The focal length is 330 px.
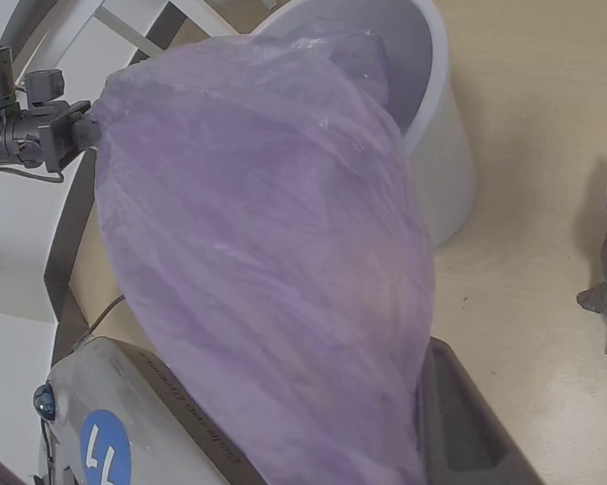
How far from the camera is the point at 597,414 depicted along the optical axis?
0.785 feet

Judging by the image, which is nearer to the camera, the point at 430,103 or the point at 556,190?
the point at 430,103

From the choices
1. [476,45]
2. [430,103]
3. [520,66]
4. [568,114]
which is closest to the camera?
[430,103]

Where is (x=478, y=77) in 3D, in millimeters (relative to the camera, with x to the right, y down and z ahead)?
(236, -226, 375)

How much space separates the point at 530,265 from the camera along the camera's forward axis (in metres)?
0.307

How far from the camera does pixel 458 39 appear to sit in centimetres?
40.2

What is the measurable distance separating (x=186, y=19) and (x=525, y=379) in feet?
4.657

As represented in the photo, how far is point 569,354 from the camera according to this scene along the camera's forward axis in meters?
0.268

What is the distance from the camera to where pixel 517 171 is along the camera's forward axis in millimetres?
328

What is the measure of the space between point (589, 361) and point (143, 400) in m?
0.428

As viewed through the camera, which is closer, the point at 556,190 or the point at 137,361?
the point at 556,190

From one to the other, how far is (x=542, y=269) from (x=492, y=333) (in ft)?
0.296

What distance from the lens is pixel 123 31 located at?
718mm

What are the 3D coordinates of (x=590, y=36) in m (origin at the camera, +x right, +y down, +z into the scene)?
(0.373, -0.269, 0.273)

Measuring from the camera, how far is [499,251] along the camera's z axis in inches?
13.05

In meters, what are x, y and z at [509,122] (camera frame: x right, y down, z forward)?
(0.255, -0.145, 0.340)

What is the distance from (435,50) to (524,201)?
0.245 m

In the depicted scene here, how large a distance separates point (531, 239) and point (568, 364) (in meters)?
0.143

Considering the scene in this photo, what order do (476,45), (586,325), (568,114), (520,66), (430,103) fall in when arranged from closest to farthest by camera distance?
(430,103)
(586,325)
(568,114)
(520,66)
(476,45)

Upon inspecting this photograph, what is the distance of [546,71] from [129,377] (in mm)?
598

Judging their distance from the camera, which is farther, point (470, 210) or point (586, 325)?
point (470, 210)

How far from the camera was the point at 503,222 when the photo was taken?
0.332 m

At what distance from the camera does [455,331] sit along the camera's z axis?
34.9cm
